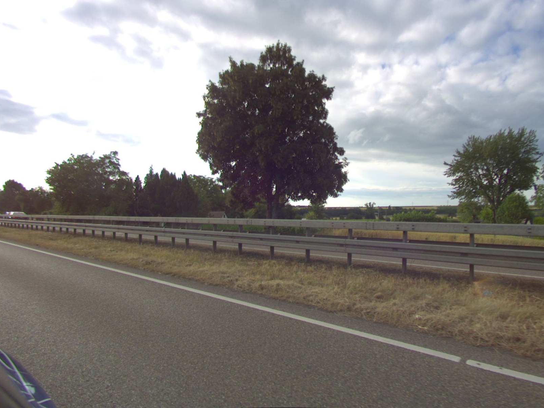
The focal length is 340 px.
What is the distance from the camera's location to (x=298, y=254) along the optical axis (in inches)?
408

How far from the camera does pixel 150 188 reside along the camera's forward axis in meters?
50.2

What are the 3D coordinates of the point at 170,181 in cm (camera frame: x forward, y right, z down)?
(5024, -1480, -324)

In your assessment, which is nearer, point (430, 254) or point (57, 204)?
point (430, 254)

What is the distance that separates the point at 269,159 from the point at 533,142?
4783 centimetres

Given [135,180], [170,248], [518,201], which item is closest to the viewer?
[170,248]

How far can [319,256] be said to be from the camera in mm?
10249

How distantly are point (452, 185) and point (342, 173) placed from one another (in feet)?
118

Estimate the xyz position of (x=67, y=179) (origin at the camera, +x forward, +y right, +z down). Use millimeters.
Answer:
(54772, -32224, -3803)

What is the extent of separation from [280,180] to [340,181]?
14.7 feet

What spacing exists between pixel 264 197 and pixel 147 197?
99.3ft

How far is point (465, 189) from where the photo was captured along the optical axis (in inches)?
1979

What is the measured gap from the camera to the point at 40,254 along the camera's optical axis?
11.8 m

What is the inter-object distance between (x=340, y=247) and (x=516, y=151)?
5184 centimetres

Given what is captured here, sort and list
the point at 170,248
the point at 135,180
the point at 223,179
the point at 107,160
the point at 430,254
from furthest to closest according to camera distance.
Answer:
the point at 135,180 → the point at 107,160 → the point at 223,179 → the point at 170,248 → the point at 430,254

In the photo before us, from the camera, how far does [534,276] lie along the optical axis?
7064 millimetres

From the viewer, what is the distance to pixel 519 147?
4725cm

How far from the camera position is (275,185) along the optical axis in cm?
2702

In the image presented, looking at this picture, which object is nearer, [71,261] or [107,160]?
[71,261]

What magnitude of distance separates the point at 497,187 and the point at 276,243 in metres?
49.1

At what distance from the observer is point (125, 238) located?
18.8 metres

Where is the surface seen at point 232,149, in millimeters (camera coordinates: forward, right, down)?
(26746, -3067, -4178)

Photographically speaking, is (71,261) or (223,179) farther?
(223,179)
